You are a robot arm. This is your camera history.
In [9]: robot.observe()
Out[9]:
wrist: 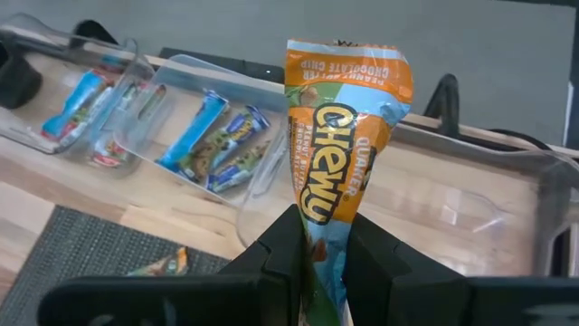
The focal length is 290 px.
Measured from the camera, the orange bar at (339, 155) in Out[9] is 3 inches away.
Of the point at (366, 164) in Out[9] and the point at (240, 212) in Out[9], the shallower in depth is the point at (366, 164) in Out[9].
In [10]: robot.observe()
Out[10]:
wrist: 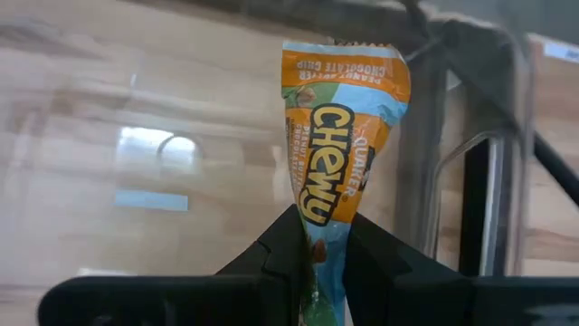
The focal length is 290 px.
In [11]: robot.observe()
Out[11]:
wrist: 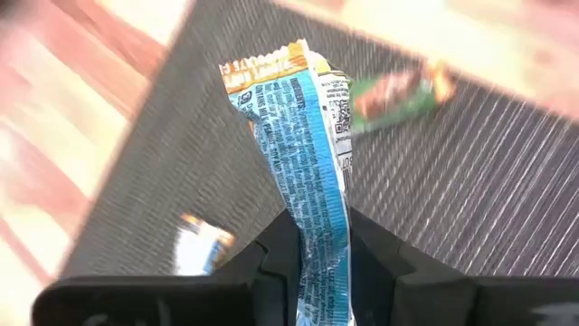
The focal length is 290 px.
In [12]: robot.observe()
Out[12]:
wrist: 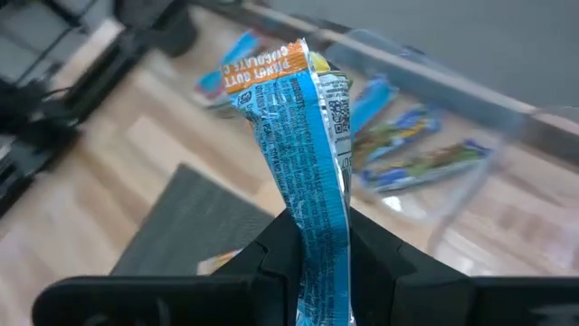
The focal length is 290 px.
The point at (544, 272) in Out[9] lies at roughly 12 inches from the camera.
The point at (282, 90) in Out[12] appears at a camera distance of 3 inches.
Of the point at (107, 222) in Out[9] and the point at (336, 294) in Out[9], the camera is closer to the point at (336, 294) in Out[9].
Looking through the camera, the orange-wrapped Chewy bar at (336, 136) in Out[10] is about 3 inches away.
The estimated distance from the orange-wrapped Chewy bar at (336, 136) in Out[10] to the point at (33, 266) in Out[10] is 7 inches.
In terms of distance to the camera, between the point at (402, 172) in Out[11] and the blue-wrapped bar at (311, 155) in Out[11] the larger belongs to the point at (402, 172) in Out[11].
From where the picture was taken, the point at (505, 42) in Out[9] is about 54 inches away.
